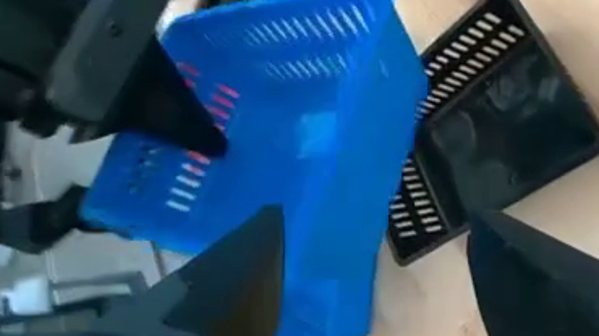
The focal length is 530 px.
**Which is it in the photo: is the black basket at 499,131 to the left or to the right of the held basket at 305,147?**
Right.

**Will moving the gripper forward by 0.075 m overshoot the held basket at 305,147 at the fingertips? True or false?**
False.

